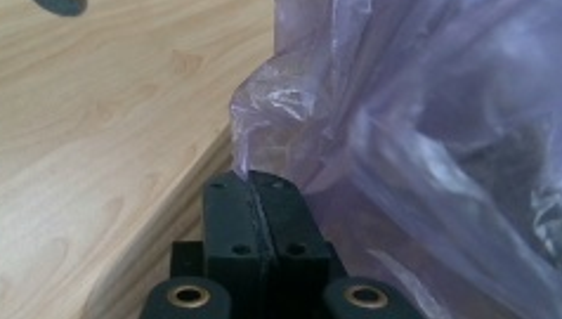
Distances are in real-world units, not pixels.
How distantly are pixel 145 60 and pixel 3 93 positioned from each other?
0.408 feet

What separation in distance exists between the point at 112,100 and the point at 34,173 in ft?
0.296

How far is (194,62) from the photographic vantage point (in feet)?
1.458

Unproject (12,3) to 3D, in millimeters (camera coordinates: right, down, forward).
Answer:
(-195, -115, 355)

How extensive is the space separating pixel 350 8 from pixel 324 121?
3.4 centimetres

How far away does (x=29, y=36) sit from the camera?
1.142 feet

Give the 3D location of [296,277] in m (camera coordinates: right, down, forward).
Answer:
(0.002, 0.018, 0.080)

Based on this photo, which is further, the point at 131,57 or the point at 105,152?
the point at 131,57

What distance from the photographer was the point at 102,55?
38.3 centimetres

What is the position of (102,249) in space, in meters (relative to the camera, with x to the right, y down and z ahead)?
(-0.109, 0.055, 0.301)

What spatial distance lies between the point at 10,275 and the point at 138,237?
78mm

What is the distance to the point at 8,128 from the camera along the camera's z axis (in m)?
0.301

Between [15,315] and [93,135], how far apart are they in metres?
0.134

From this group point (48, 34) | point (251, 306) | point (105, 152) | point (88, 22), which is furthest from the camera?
point (88, 22)

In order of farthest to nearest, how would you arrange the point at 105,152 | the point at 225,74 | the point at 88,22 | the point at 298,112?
the point at 225,74 > the point at 88,22 > the point at 105,152 > the point at 298,112

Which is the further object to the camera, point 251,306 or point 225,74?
point 225,74

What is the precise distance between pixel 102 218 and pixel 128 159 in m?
0.053

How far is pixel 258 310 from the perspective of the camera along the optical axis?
0.261 feet

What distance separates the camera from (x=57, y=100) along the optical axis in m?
0.336

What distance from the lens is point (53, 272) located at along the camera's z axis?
0.898 feet

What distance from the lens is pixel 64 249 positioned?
0.285 m

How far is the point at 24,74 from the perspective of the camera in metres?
0.329

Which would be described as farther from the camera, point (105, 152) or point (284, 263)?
point (105, 152)
